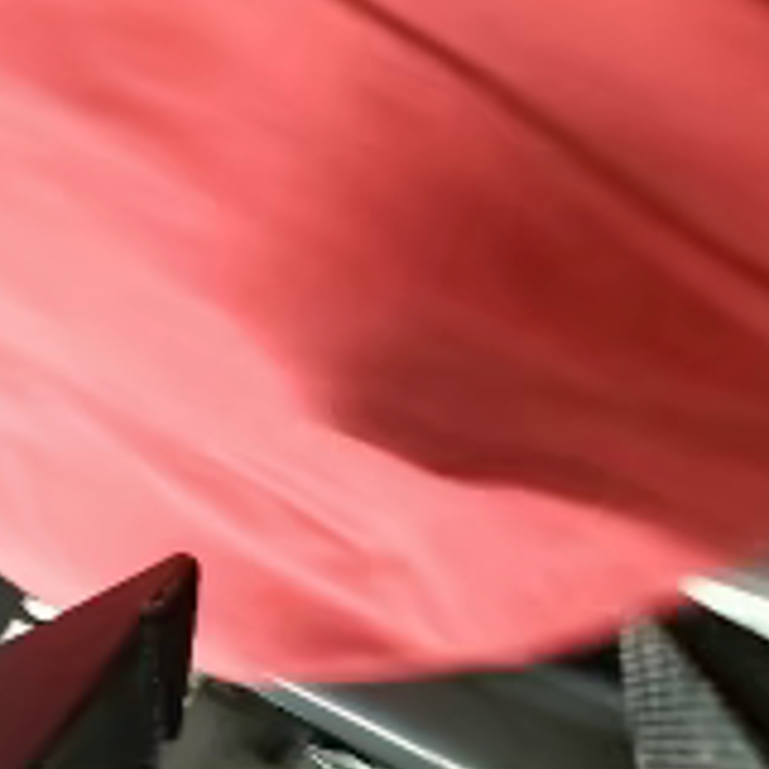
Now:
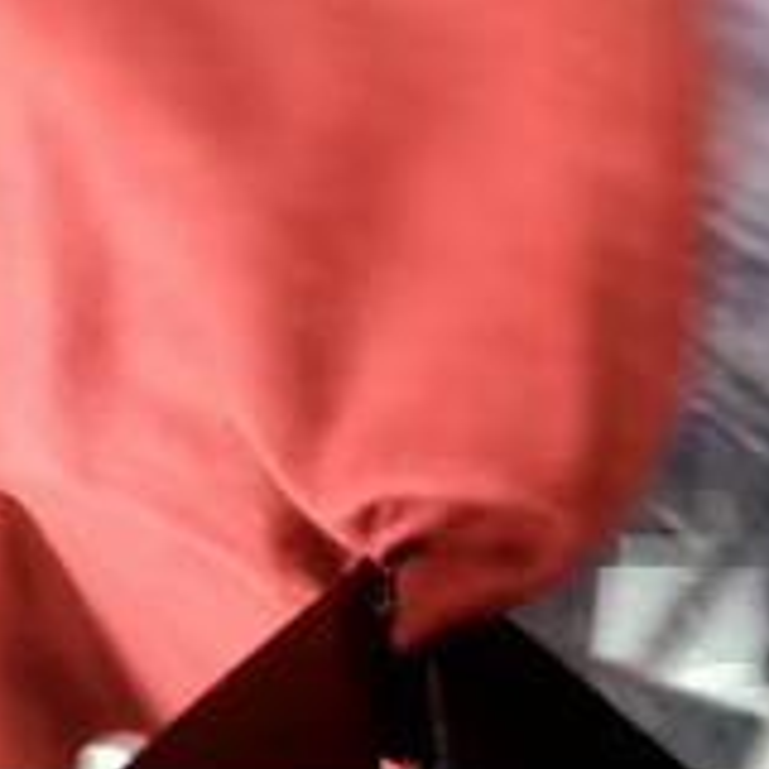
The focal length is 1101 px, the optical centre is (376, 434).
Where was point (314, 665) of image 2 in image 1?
on the gripper
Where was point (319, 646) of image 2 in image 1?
on the gripper
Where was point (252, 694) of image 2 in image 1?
on the gripper
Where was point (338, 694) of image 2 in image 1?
on the gripper
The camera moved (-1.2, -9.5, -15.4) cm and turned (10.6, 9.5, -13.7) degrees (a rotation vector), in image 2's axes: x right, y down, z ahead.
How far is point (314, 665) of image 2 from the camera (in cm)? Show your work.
Match in image 1: it moves with the camera, so can't triangulate
Depth ≈ 12.2 cm
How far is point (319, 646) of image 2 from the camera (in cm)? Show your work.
Match in image 1: it moves with the camera, so can't triangulate
Depth ≈ 12.7 cm
